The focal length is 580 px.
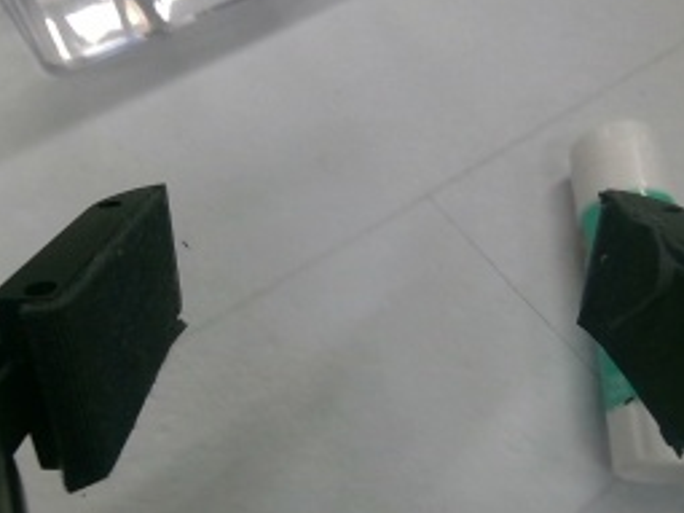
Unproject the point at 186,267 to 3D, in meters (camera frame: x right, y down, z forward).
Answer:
(-0.044, 0.003, 0.165)

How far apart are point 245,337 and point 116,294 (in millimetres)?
72

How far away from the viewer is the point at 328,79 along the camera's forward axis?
0.206m

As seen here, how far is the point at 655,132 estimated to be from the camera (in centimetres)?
19.9

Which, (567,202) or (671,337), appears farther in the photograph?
(567,202)

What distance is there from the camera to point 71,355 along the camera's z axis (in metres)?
0.073

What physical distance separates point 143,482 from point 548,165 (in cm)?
15.1

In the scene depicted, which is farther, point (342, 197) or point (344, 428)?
point (342, 197)

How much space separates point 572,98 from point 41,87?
18.3 centimetres

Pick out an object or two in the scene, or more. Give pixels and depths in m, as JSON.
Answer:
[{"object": "stick", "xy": [618, 170], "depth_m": 0.160}]

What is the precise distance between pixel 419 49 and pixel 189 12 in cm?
8.7

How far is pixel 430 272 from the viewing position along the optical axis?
6.60 inches

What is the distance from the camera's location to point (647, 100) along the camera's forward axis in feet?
0.680

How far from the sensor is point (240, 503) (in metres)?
0.133

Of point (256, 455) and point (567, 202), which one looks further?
point (567, 202)

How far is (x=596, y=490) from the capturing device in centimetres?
13.8

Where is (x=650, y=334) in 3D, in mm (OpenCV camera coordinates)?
(48, 12, 89)

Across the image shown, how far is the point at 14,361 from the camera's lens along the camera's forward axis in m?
0.074
